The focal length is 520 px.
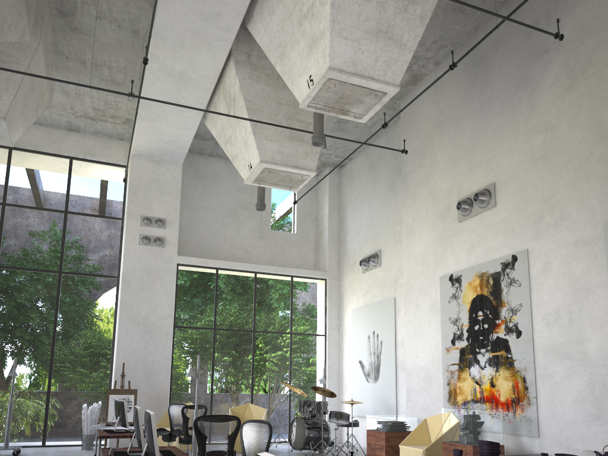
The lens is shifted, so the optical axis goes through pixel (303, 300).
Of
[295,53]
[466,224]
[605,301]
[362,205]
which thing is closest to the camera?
[605,301]

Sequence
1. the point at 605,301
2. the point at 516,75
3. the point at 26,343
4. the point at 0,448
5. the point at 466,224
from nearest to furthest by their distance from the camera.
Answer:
the point at 605,301 < the point at 516,75 < the point at 466,224 < the point at 0,448 < the point at 26,343

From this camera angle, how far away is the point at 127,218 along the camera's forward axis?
46.1 ft

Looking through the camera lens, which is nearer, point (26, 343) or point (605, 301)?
point (605, 301)

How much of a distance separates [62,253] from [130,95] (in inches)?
256

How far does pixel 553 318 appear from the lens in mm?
8022

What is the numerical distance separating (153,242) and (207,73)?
5156mm

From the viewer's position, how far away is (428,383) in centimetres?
1086

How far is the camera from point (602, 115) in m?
7.51

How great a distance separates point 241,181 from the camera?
1630 centimetres

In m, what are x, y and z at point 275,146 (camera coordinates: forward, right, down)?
(10.20, -0.56, -3.01)

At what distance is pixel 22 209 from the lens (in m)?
30.0

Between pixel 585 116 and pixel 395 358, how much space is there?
689 centimetres

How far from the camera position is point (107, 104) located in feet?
43.4

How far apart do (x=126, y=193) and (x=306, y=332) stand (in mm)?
24828

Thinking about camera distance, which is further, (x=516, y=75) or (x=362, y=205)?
(x=362, y=205)

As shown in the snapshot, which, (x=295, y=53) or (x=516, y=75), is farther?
(x=516, y=75)

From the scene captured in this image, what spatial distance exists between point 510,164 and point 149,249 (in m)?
9.31

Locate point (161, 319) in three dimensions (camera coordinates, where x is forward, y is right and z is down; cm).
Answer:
(1397, -381, 50)

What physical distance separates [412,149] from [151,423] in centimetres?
962

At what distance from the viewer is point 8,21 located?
24.1 feet

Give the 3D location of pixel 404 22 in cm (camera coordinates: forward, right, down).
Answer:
(734, 142, -391)

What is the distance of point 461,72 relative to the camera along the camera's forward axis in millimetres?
10655
